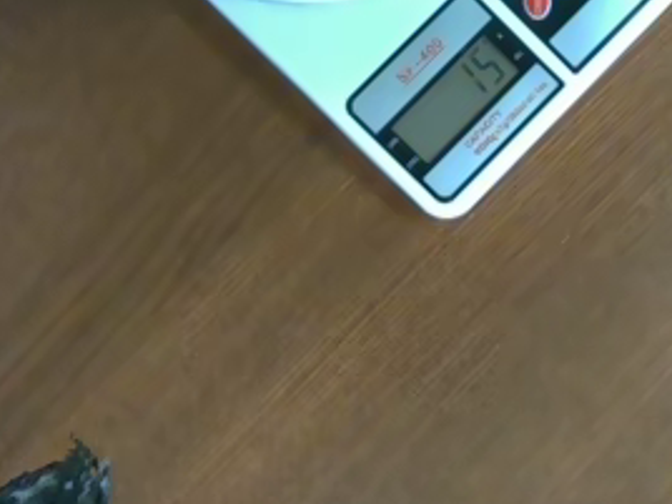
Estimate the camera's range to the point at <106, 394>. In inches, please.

13.7

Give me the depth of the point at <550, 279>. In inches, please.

12.5

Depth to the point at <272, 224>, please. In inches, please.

13.4

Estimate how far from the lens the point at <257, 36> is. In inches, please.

12.7

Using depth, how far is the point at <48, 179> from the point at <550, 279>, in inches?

8.2

